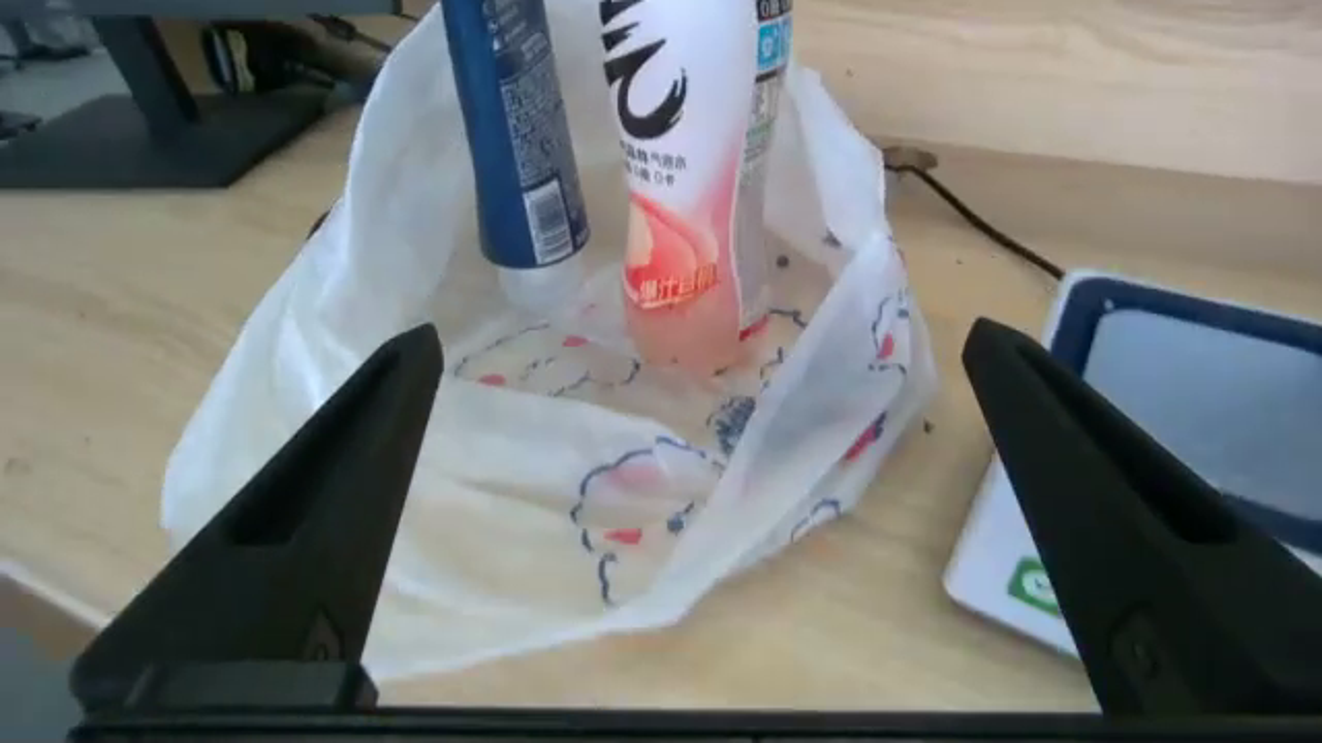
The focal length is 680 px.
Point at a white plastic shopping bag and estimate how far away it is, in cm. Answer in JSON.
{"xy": [616, 477], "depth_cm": 25.9}
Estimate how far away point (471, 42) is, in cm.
26.4
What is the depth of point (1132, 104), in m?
0.439
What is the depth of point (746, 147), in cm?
24.6
